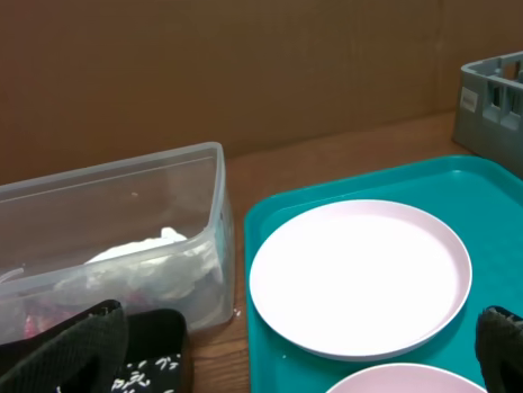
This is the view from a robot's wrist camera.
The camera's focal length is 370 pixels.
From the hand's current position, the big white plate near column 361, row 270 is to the right.
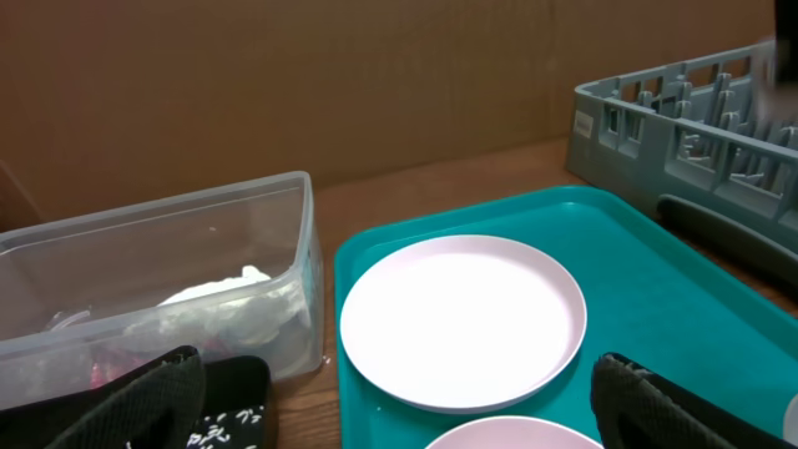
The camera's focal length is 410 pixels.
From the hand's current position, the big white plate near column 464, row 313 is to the right.
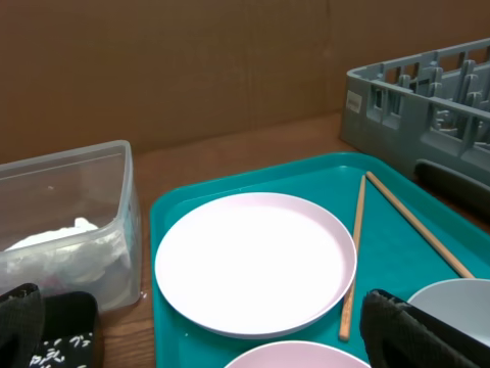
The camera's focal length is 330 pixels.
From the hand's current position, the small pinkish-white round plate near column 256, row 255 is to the right.
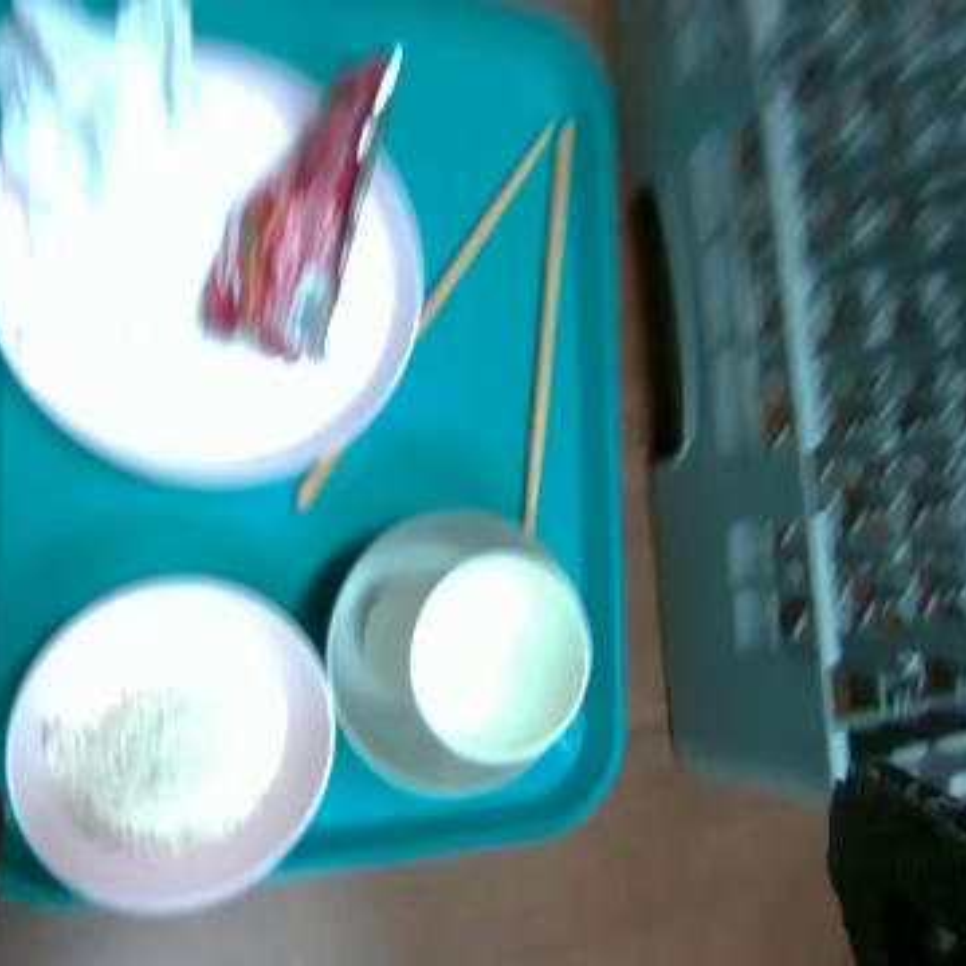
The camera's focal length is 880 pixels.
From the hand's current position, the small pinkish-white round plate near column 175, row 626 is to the left.
